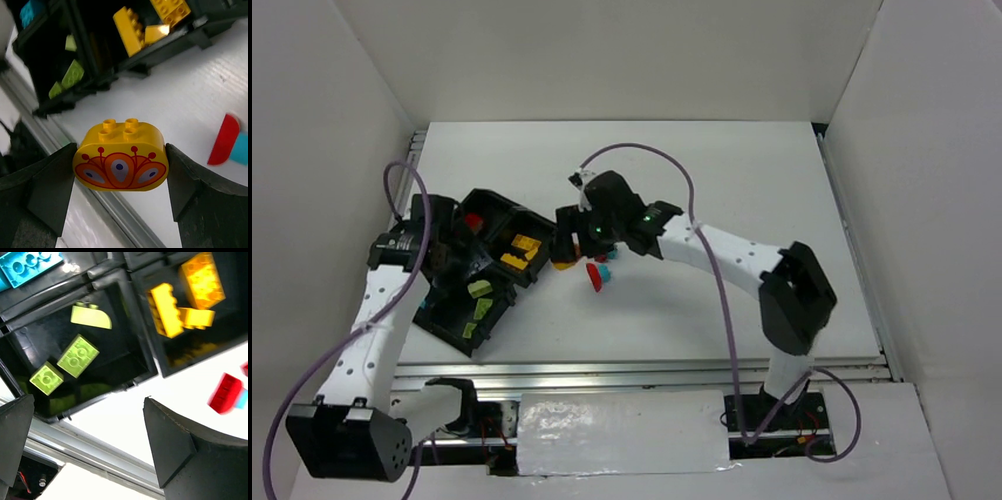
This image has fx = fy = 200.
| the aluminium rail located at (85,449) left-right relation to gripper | Left |
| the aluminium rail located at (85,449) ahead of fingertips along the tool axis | 5.2 centimeters |
